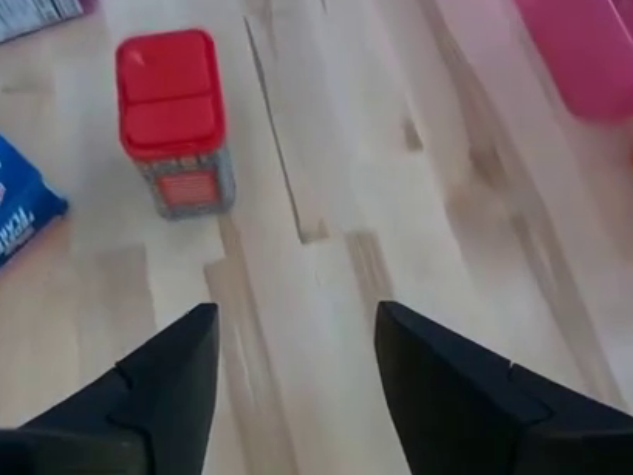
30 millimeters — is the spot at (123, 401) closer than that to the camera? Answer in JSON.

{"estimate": false}

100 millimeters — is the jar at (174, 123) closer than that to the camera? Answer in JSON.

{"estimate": false}

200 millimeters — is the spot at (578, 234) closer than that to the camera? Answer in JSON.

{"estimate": false}

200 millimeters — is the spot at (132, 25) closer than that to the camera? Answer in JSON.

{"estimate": false}

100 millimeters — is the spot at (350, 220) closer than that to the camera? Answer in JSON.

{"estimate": false}

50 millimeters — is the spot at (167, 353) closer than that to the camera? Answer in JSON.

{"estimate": false}

